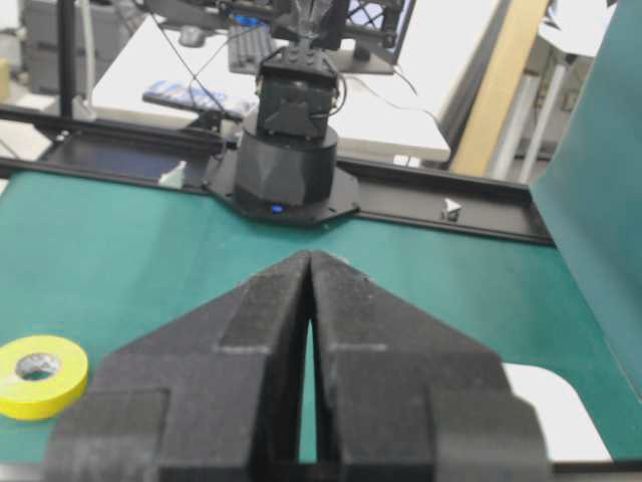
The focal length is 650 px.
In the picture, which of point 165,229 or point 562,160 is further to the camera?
point 562,160

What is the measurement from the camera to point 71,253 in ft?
2.171

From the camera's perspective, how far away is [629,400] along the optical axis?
611mm

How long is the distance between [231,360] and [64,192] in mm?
746

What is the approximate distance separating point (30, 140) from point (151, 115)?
0.205 meters

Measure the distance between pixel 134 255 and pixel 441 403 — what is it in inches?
24.97

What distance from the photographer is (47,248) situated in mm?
662

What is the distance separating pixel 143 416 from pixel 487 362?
0.143ft

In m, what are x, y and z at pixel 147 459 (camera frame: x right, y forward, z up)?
(-0.020, 0.076, -0.024)

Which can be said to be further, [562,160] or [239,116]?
[239,116]

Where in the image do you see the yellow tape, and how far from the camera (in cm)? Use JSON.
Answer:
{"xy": [39, 375], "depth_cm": 51.1}

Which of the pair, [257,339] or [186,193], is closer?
[257,339]

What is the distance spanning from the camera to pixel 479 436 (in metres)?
0.077

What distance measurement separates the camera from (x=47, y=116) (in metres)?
0.924

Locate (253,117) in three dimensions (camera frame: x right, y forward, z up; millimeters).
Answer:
(-80, 811, 165)

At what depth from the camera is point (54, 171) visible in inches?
31.58

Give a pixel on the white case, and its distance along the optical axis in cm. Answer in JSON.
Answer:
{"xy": [557, 403], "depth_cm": 54.6}

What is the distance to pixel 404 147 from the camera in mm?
1195

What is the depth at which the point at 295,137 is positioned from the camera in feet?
2.599
